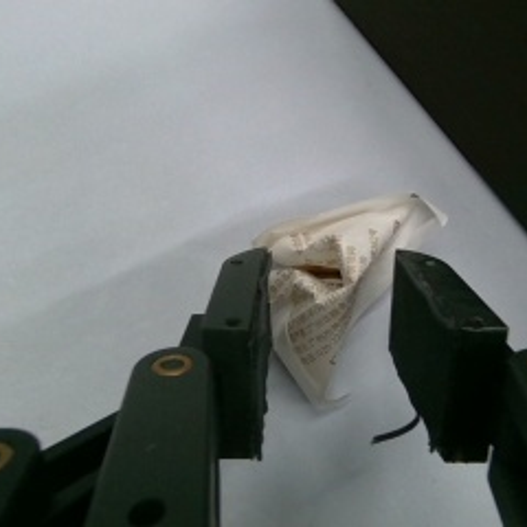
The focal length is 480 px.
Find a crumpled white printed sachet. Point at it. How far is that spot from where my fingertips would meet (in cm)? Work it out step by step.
Where the fingertips would meet: at (330, 295), depth ≈ 11.4 cm
Crumpled white printed sachet: at (356, 244), depth ≈ 9.9 cm
Ahead = object depth − fingertip depth = 9.9 − 11.4 = -1.5 cm
Right of the fingertips ≈ 0.4 cm
Down from the fingertips ≈ -1.1 cm
Total distance = √(ahead² + right² + down²) = √((-1.5)² + 0.4² + (-1.1)²) = 1.9 cm
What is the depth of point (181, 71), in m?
0.138
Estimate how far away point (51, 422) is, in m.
0.107
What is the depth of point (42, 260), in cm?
11.7
